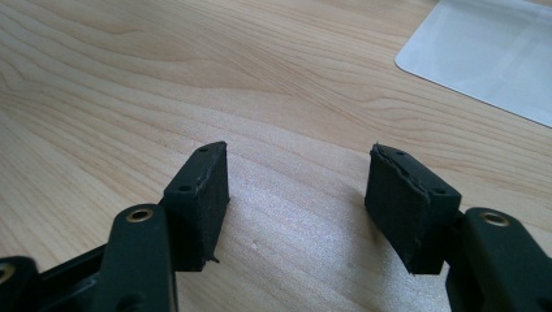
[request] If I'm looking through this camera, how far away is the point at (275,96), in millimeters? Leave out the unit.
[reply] 141
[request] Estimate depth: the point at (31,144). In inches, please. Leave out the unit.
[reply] 4.7
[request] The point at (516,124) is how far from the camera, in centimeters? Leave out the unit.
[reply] 13.2
